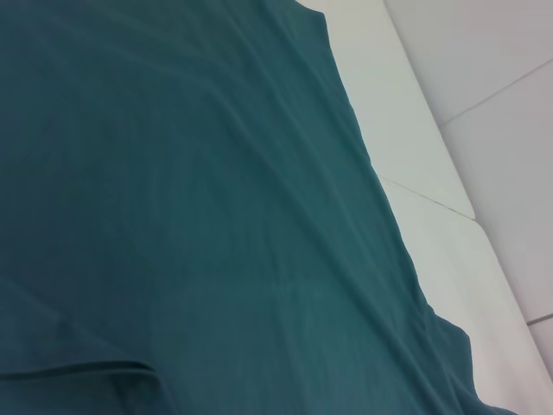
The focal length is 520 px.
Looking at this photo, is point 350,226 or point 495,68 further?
point 495,68

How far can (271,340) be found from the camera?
0.356m

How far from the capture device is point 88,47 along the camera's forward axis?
1.172 feet

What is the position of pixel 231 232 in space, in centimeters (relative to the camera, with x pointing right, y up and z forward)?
(-2.8, -1.5, 37.7)

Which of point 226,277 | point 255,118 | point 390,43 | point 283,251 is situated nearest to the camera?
point 226,277

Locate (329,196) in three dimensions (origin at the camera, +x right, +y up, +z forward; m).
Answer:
(0.058, 0.014, 0.516)

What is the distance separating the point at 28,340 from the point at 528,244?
82.1 centimetres

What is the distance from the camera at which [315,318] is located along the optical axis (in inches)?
15.92

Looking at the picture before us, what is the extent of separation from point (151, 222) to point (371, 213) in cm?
30.5

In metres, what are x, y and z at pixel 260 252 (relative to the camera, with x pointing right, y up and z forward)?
(-0.008, -0.031, 0.391)

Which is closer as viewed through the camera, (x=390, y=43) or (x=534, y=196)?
(x=534, y=196)

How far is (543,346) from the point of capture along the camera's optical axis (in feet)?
2.689

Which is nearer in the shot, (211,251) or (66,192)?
(66,192)

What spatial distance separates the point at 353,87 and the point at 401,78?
10.37 inches

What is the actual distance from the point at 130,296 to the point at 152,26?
24.3 centimetres

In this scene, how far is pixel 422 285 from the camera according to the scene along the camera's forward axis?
0.597 metres

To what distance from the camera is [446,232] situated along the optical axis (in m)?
0.750

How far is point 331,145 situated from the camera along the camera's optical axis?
57.7 centimetres

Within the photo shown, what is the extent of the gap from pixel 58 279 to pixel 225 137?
20.8 centimetres

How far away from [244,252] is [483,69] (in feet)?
2.519

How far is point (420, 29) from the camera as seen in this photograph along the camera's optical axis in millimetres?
1066

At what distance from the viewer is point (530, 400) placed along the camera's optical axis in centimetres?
68.5

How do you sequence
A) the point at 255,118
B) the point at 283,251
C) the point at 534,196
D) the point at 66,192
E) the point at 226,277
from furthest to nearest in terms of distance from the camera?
the point at 534,196, the point at 255,118, the point at 283,251, the point at 226,277, the point at 66,192
